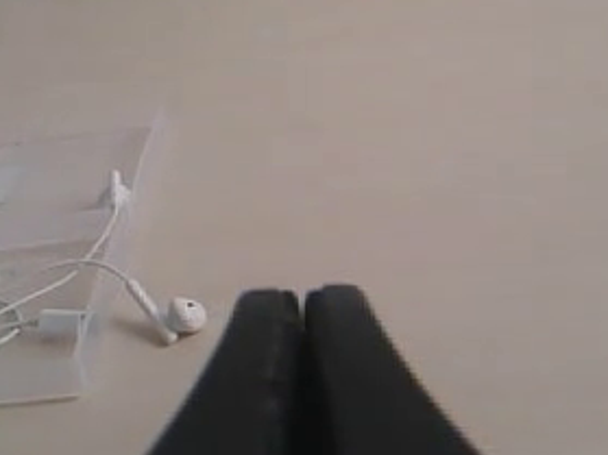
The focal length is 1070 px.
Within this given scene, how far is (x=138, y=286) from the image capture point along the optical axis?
0.450 m

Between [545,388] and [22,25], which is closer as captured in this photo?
[545,388]

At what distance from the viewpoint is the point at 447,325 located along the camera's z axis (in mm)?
412

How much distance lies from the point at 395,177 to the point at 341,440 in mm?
403

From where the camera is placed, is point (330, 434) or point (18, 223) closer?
point (330, 434)

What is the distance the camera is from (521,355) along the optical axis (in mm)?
395

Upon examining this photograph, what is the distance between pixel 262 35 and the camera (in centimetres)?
62.0

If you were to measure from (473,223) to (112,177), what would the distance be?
0.575ft

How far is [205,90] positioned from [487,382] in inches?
10.21

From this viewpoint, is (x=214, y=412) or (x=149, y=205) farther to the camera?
(x=149, y=205)

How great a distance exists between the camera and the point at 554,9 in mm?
582

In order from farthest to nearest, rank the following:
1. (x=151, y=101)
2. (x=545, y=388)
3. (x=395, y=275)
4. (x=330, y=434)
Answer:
(x=151, y=101) > (x=395, y=275) > (x=545, y=388) > (x=330, y=434)

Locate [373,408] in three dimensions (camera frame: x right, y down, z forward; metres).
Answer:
(0.006, 0.015, 0.092)

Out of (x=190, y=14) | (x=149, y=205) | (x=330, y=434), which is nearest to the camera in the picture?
(x=330, y=434)

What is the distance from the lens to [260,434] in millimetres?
89

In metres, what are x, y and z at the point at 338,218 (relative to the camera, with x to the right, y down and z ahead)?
(0.015, -0.004, 0.473)

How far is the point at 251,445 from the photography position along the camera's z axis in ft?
0.288

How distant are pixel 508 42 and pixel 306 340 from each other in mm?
484

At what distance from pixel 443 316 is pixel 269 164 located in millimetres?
137

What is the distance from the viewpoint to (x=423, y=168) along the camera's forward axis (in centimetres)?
49.0

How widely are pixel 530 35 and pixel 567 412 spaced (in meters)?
0.254

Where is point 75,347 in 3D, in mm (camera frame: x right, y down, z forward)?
(-90, 47, 435)

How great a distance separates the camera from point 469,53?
563 millimetres
